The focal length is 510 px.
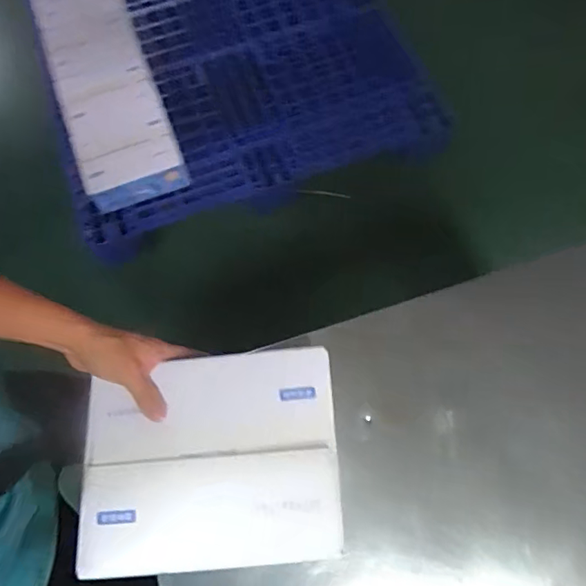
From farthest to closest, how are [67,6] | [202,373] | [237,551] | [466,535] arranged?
1. [67,6]
2. [466,535]
3. [202,373]
4. [237,551]

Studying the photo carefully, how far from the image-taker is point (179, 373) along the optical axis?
0.528 meters

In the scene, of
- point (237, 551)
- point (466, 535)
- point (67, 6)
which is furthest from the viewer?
point (67, 6)

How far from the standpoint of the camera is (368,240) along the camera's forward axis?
1578 mm

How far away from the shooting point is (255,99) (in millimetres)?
1440

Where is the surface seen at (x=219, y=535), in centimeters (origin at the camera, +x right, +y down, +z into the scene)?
(-6.9, 22.5, 48.1)

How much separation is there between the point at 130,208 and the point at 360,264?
0.738 metres

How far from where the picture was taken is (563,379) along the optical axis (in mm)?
596

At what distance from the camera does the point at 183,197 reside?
4.382 ft

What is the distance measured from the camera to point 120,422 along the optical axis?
51.0 centimetres

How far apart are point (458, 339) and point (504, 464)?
0.150 metres

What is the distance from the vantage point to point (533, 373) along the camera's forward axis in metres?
0.600

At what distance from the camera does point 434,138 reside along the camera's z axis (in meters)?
1.406

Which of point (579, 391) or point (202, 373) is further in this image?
point (579, 391)

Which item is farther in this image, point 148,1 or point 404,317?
point 148,1

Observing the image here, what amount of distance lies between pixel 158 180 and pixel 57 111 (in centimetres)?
32.3

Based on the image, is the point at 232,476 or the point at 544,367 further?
the point at 544,367

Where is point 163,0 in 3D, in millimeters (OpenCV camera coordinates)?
(-394, -890, 1499)

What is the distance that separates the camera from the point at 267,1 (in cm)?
150.2

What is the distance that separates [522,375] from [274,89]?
1.141 m

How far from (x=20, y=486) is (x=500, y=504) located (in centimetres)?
50.6

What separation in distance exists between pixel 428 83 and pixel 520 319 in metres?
1.101

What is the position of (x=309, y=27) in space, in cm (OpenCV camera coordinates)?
(5.0, -80.2, 150.2)
